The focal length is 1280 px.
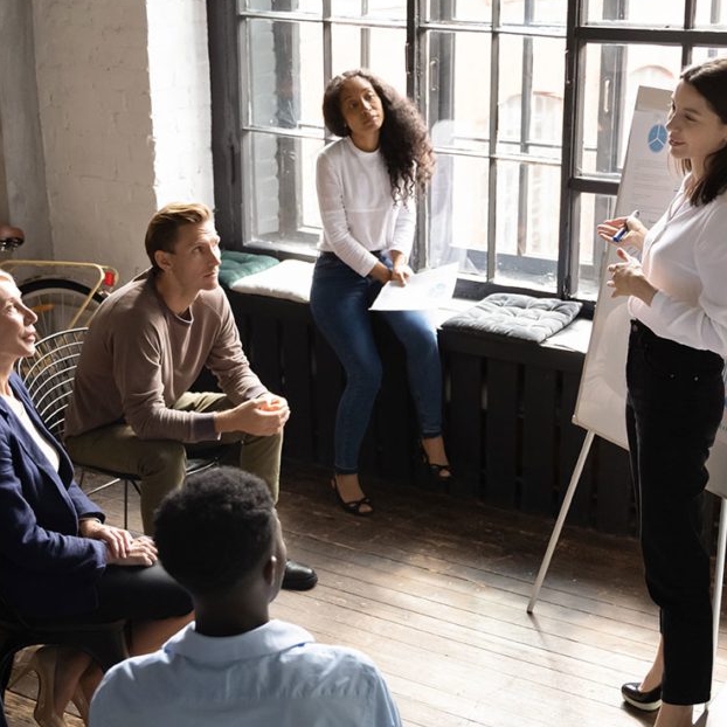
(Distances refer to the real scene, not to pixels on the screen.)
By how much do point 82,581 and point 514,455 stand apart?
1.87 meters

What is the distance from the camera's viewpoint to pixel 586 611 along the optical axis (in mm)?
3654

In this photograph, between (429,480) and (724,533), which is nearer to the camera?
(724,533)

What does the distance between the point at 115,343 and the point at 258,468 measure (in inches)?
22.8

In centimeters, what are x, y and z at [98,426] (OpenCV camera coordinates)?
(-73, 17, 351)

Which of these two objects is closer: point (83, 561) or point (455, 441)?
point (83, 561)

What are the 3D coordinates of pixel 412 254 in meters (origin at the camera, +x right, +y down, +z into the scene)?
(0.18, -0.40, 4.68)

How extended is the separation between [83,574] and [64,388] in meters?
1.62

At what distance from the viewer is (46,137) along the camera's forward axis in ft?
16.4

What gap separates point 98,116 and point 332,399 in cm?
139

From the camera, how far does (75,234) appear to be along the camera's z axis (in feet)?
16.5

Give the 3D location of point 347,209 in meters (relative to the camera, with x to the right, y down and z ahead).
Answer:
(-0.05, -0.51, 4.28)

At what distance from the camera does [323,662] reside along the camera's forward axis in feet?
5.32

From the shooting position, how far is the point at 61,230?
5.07 metres

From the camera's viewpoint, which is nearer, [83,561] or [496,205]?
[83,561]

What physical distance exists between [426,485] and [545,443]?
53cm

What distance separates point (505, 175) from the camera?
439cm

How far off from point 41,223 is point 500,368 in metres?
2.01

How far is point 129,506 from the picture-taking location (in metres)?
4.53

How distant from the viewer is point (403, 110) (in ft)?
13.9

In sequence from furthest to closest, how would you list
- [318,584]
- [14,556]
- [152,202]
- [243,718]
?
[152,202], [318,584], [14,556], [243,718]

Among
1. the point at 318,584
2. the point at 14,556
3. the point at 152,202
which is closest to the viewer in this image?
the point at 14,556

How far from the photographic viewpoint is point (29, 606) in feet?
9.04
